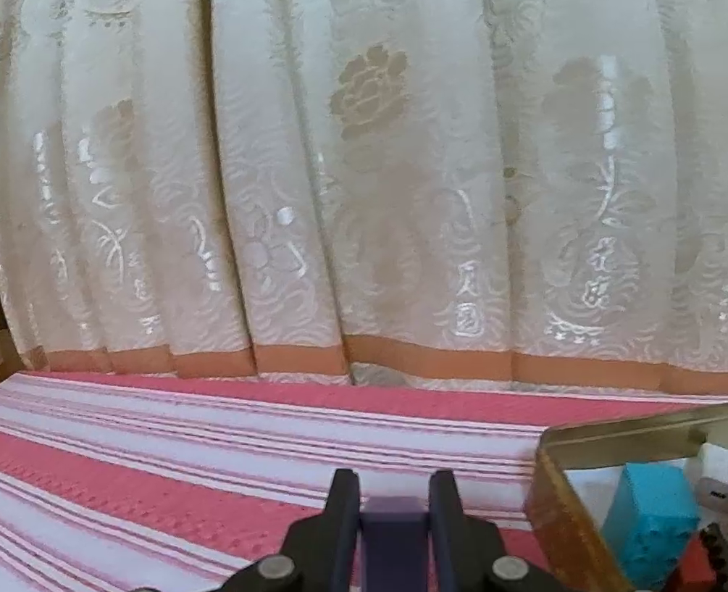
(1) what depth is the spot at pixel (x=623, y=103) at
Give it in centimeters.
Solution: 29.5cm
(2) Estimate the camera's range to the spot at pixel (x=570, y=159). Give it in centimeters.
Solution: 32.6cm
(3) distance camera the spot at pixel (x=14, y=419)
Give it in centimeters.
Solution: 35.4cm
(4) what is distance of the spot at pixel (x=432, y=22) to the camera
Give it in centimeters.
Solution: 29.8cm
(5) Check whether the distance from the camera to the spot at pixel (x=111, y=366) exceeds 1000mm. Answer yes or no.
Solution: No
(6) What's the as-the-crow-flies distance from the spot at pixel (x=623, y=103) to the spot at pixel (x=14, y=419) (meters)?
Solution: 0.650m
